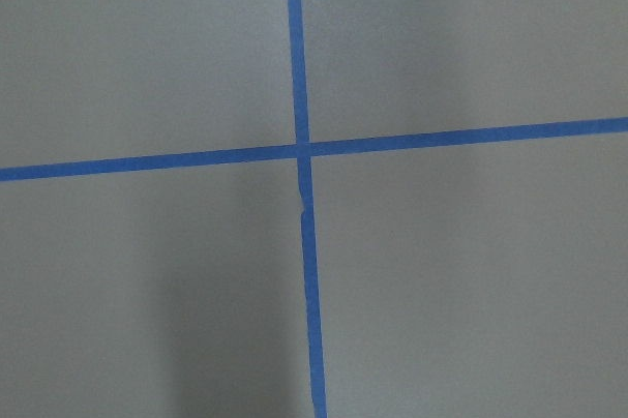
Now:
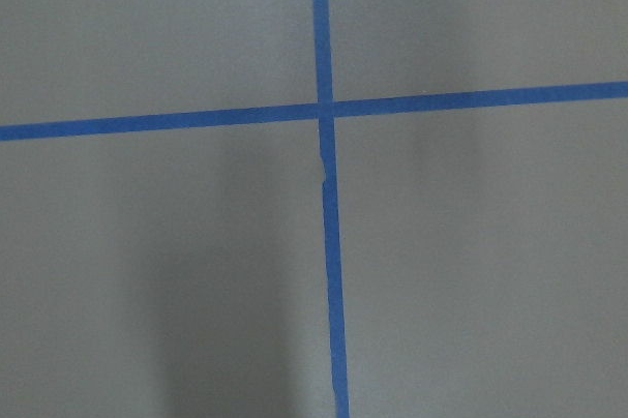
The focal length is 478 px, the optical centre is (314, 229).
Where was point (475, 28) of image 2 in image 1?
[433, 78]
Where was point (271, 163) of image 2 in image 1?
[255, 197]
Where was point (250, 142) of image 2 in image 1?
[237, 178]
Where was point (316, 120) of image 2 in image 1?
[294, 159]
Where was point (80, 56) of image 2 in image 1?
[87, 105]
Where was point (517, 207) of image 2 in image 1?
[475, 234]
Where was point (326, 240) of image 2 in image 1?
[304, 265]
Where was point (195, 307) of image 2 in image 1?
[187, 327]
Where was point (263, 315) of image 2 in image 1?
[248, 333]
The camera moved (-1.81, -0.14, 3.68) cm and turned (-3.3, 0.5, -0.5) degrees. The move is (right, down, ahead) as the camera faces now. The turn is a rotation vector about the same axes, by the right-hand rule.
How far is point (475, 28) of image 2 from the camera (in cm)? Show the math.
Same point in image 1: (433, 78)
Lens distortion: small
With the camera's turn undone = (433, 78) rotated by (3.3, -0.5, 0.5) degrees = (432, 49)
Shift in x = 432 - 475 = -43 px
Pixels from centre = 432 - 314 = 118 px
Depth = (focal length · move right - pixels from centre · move ahead) / shift = (478 · (-1.81) - 118 · 3.68) / (-43) = (-865.18 - 434.24) / (-43) = -1299.42 / (-43) = 30.2 cm
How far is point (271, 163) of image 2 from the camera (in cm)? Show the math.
Same point in image 1: (255, 197)
Lens distortion: small
With the camera's turn undone = (255, 197) rotated by (3.3, -0.5, 0.5) degrees = (251, 169)
Shift in x = 251 - 271 = -20 px
Pixels from centre = 251 - 314 = -63 px
Depth = (focal length · move right - pixels from centre · move ahead) / shift = (478 · (-1.81) - (-63) · 3.68) / (-20) = (-865.18 - (-231.84)) / (-20) = -633.34 / (-20) = 31.7 cm
